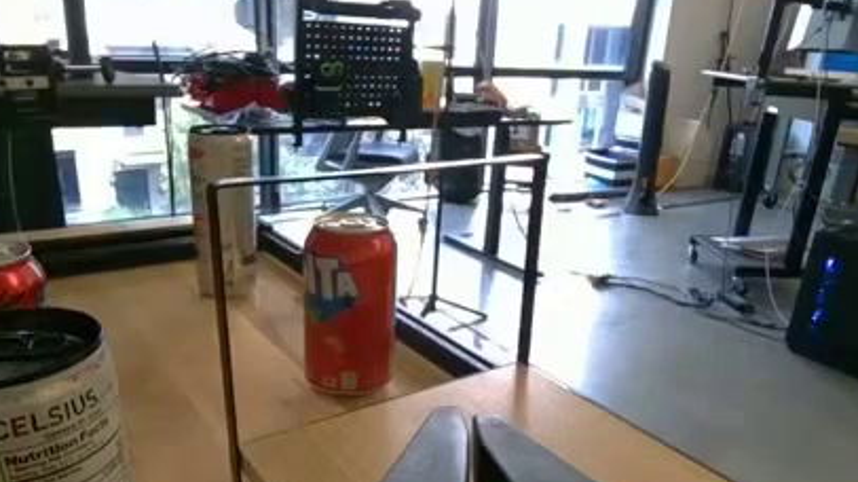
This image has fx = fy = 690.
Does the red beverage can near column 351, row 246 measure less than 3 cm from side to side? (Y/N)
N

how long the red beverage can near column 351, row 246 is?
12.6 cm

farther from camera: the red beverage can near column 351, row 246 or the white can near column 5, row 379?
The red beverage can

